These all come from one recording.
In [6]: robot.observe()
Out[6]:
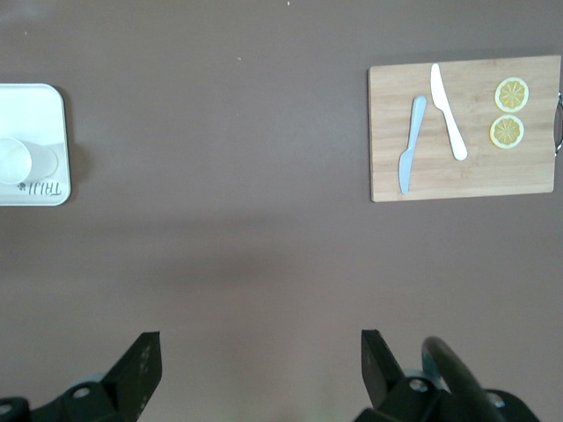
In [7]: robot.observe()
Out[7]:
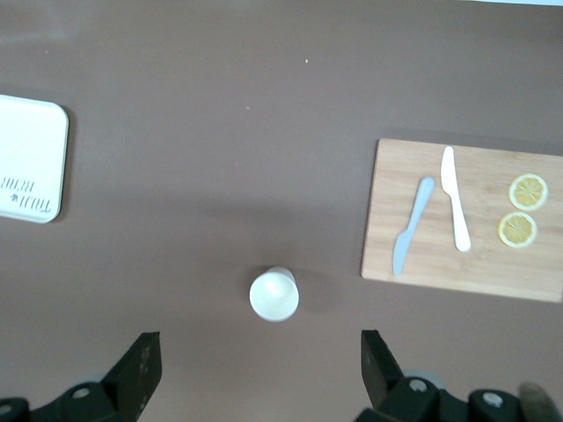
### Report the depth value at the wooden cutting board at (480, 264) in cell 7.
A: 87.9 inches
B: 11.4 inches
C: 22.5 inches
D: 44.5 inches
C

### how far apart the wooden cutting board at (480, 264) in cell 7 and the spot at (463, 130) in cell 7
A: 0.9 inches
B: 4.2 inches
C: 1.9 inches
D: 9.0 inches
D

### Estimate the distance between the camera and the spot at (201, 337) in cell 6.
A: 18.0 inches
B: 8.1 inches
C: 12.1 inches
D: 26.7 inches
D

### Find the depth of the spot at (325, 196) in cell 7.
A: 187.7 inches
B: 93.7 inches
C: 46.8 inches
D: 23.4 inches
D

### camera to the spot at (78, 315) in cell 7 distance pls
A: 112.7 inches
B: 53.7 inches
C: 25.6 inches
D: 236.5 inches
C

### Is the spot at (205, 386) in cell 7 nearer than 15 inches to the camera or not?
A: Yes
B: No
B

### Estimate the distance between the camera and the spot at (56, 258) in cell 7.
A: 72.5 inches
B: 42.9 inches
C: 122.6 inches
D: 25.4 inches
D

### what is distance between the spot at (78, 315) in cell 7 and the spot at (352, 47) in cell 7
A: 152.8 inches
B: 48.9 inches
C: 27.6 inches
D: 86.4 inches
C

